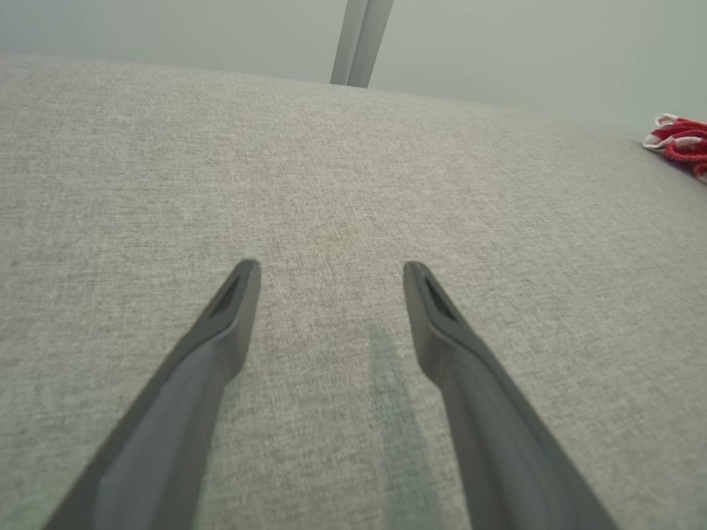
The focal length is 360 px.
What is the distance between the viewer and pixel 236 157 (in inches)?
6.43

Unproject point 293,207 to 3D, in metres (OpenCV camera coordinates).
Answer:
(-0.026, -0.025, 0.149)

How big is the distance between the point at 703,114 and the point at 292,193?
122.8cm

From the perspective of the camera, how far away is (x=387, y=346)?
0.116 meters

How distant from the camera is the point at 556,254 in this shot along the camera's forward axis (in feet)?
0.585

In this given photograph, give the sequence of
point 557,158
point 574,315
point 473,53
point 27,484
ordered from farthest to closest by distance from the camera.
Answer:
point 473,53 > point 557,158 > point 574,315 > point 27,484

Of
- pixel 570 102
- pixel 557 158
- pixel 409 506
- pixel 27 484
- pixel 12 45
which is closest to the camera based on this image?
pixel 27 484

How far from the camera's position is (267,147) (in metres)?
0.177

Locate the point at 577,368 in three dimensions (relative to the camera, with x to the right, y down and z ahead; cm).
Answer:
(7.9, 3.6, 13.4)

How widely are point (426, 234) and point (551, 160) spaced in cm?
16.5

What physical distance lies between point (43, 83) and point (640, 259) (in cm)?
33.7

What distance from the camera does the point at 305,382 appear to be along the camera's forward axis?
100 mm

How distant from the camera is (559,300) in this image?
155 millimetres

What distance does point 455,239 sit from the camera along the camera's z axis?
0.164m

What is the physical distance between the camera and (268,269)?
0.404ft

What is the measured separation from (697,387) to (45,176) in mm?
266

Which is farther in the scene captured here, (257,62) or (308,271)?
(257,62)

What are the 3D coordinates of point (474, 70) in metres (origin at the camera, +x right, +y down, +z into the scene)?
(0.219, -0.355, 0.657)

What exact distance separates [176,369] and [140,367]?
0.034m

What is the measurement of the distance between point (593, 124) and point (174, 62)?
21.53 inches

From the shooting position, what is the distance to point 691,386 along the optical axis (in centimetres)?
14.6

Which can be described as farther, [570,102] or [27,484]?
[570,102]

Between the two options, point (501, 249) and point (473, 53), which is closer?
point (501, 249)
